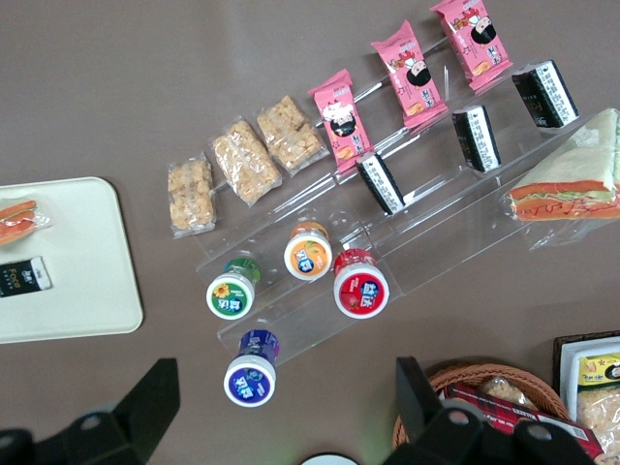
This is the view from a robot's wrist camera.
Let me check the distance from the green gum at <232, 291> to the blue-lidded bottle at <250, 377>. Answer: 10.1 cm
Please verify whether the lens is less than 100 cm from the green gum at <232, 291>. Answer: Yes
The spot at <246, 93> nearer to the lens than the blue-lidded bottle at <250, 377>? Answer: No
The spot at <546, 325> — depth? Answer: 62.7 cm
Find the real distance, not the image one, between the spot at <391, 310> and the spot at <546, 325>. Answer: 26.5 cm
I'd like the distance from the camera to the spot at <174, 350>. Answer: 65.0 cm
